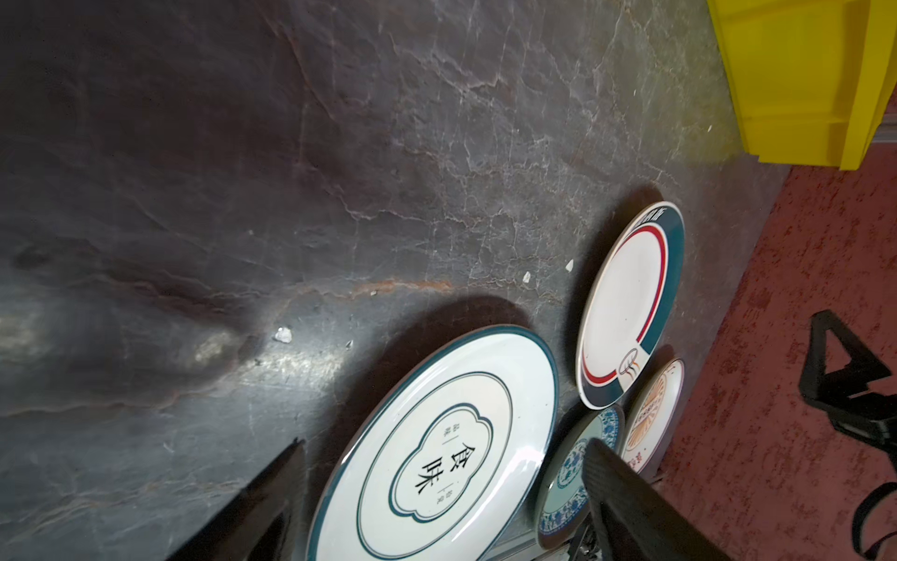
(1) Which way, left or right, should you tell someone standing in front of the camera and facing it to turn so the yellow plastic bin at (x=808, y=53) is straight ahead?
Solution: left
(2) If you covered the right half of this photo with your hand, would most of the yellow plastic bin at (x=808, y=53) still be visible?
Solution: no
